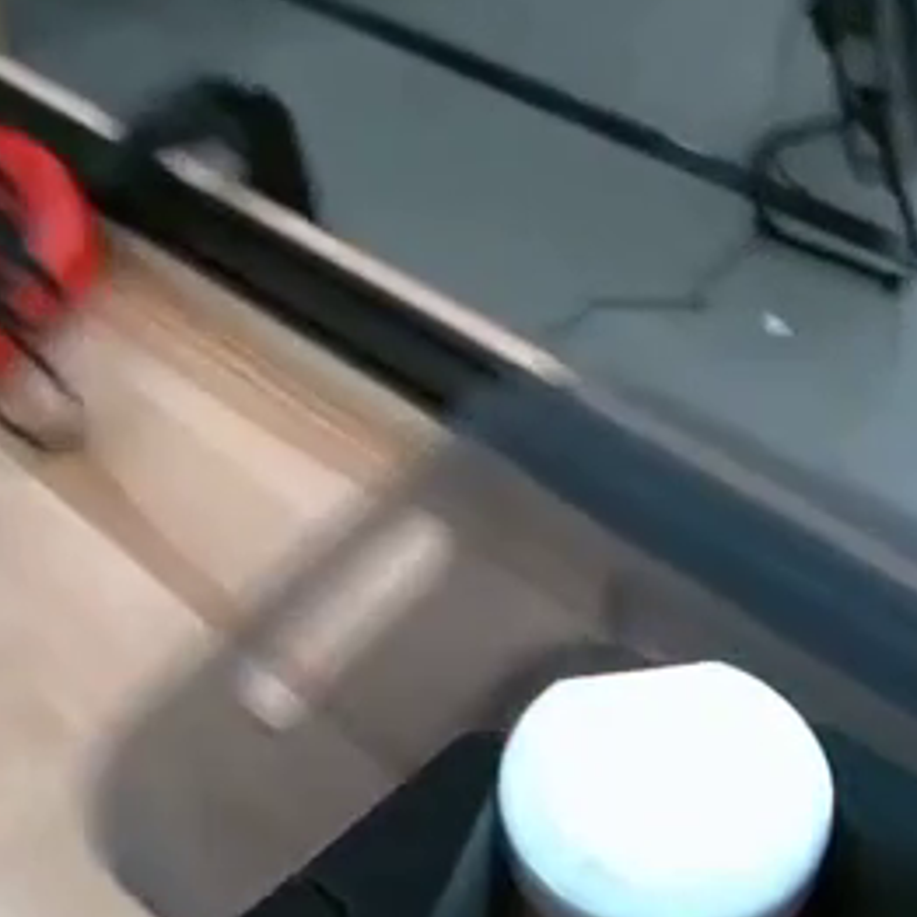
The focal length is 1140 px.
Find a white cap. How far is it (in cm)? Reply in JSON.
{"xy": [666, 789], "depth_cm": 8.8}
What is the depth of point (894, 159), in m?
1.522
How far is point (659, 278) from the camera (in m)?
1.734
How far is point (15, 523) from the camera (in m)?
0.334
